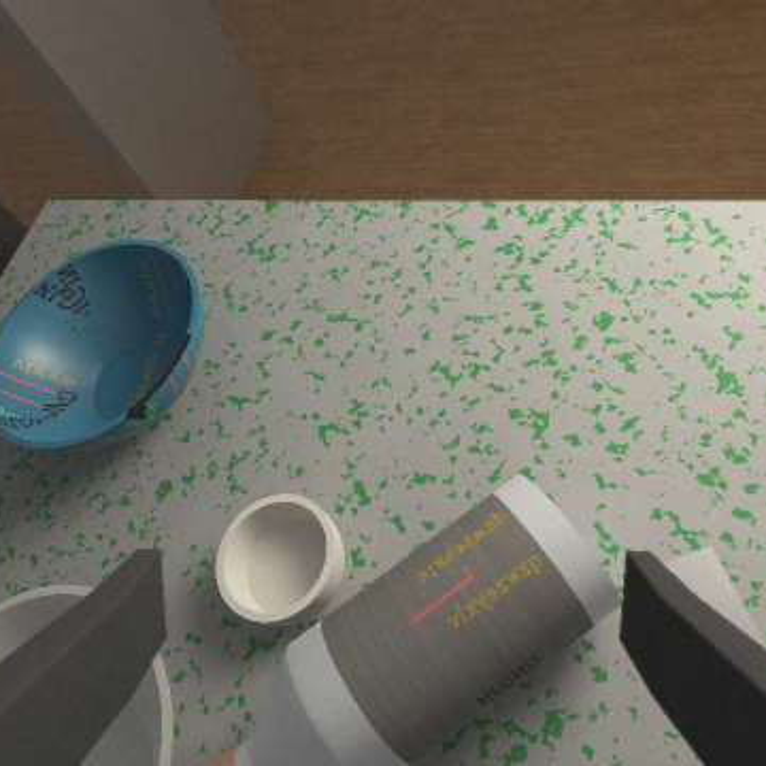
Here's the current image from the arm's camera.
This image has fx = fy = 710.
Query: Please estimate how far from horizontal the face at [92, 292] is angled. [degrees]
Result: 58 degrees.
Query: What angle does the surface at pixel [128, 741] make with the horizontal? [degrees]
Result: 0 degrees.
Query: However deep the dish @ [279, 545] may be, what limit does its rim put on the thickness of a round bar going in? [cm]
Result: 5.7 cm.
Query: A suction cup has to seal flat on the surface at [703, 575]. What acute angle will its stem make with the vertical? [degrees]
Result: 0 degrees.
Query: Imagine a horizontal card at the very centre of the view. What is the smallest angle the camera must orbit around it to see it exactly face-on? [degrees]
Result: 35 degrees.
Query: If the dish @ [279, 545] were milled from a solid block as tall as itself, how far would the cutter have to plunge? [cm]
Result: 2.2 cm.
